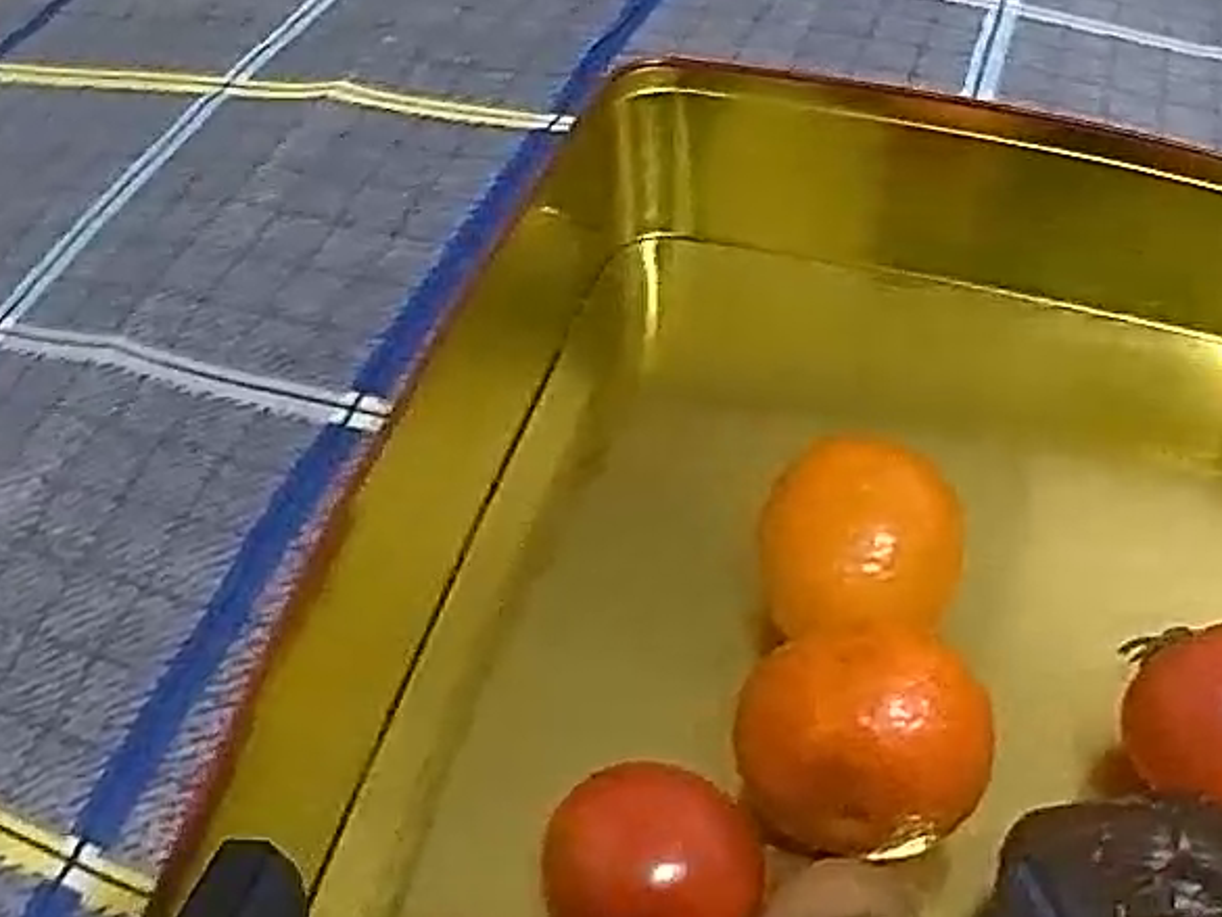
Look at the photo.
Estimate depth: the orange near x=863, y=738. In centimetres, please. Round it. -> 17
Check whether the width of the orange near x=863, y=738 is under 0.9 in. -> No.
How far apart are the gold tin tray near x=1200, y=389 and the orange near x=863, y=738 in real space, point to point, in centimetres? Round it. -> 14
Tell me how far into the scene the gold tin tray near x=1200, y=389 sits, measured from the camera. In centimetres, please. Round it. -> 26
